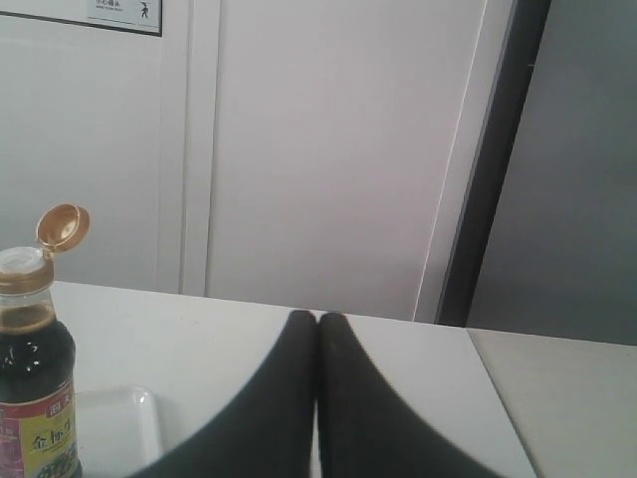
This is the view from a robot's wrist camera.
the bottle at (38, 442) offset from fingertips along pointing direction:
7.7 inches
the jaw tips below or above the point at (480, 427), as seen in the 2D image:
above
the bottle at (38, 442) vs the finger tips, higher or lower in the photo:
lower
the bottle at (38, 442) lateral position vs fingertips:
left 8.3 inches
